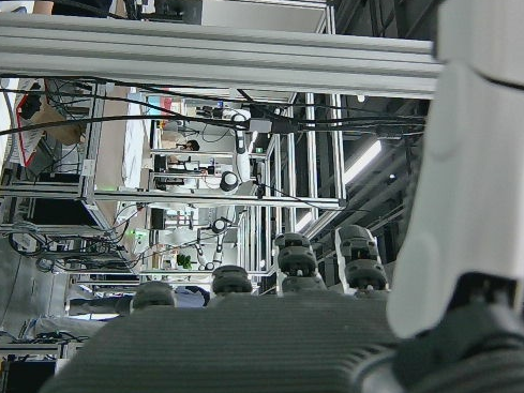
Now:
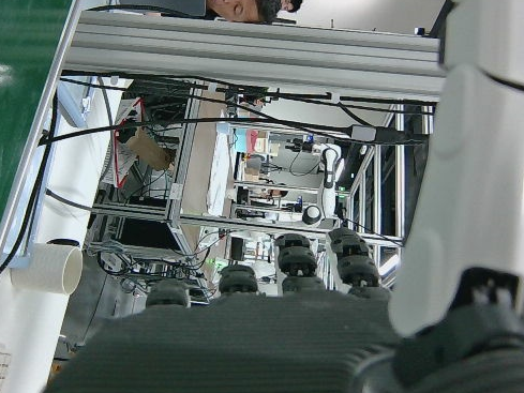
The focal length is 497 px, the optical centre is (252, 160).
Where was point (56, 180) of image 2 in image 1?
out of view
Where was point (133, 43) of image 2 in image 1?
[22, 44]
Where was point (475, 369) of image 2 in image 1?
on the gripper
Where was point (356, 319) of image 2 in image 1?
on the gripper
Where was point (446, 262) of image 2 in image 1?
on the gripper
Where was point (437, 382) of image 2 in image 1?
on the gripper
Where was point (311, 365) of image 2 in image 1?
on the gripper
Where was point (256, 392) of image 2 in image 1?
on the gripper
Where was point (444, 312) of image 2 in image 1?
on the gripper
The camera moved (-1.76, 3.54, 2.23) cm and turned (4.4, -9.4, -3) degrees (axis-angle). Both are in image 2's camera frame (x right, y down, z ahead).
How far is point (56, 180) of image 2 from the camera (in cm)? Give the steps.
Same point in image 1: out of view, so can't triangulate
Depth by eye: about 99.1 cm
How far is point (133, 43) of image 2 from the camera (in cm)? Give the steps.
Same point in image 1: (22, 44)
Lens distortion: small
With the camera's turn undone = (22, 44) rotated by (-4.4, 9.4, 3) degrees = (122, 80)
Parallax in y = 80 - 43 = 37 px
Pixels from centre = 80 - 160 = -80 px
Depth = (focal length * move down - pixels from centre * move ahead) / parallax = (497 * 3.54 - (-80) * 2.23) / 37 = (1759.38 - (-178.4)) / 37 = 1937.78 / 37 = 52.4 cm
